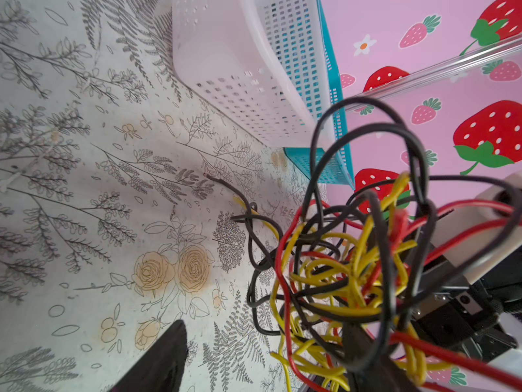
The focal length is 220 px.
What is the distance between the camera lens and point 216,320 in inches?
8.24

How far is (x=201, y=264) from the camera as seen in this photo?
20.5cm

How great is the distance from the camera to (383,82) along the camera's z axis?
777 mm

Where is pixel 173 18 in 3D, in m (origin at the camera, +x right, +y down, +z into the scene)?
(-0.079, -0.150, 0.208)

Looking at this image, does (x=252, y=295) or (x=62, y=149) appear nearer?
(x=62, y=149)

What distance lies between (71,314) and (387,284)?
156 mm

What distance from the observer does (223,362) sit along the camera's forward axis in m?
0.207

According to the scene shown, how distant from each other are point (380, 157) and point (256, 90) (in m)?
0.697

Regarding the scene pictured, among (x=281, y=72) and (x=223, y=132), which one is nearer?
(x=281, y=72)

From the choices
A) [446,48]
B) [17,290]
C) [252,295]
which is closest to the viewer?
[17,290]

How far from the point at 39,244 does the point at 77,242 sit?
0.054 feet

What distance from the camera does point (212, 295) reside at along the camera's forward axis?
0.692ft

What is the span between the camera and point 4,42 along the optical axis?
118 millimetres

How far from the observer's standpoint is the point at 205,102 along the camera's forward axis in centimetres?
25.2

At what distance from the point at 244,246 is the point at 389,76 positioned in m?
0.798

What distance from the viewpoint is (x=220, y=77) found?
0.646ft

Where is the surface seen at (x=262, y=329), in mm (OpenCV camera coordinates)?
(2, 155, 265)
